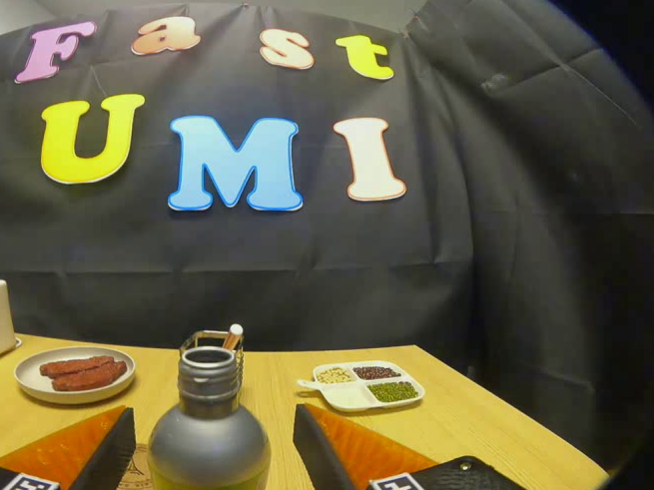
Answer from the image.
What is the direct line distance between the divided dish at pixel (347, 398) and the wooden counter at pixel (472, 429)? Answer in cm. Answer: 17.7
Tell me the distance from the camera to the divided dish at pixel (347, 398). Answer in cm. Answer: 37.9
Depth order question: does the coaster at pixel (136, 472) come after the wooden counter at pixel (472, 429) going away from the camera? Write 1 for yes and 0 for no. Answer: 0
Which is nearer to us in this shot, the point at (142, 265) or the point at (459, 132)? Answer: point at (142, 265)
What's the distance to the point at (422, 342) from the camera position? Answer in cm. Answer: 75.0
What's the camera depth reading for the point at (316, 190)? Answer in cm. Answer: 74.9
